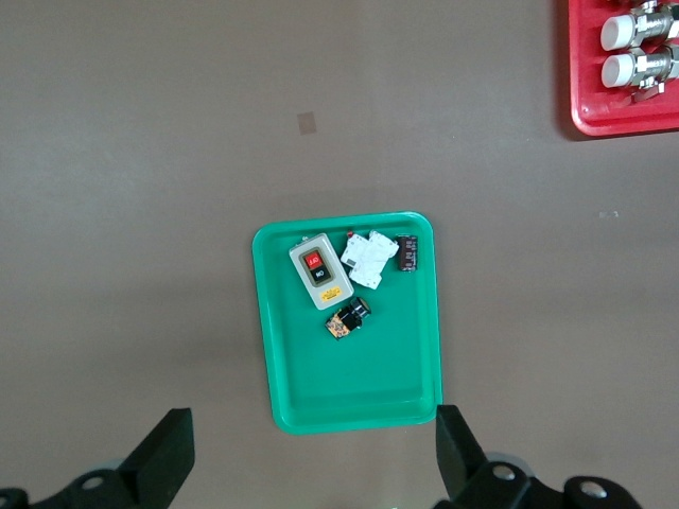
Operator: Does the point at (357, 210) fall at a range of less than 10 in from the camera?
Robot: no
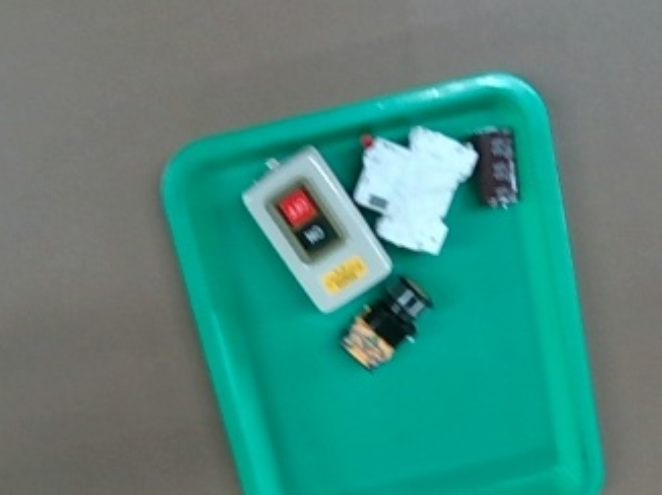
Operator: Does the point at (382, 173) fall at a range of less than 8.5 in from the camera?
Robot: no
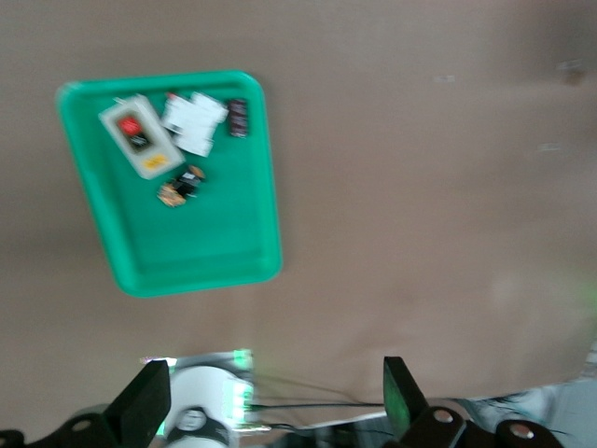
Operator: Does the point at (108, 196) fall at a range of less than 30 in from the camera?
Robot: yes
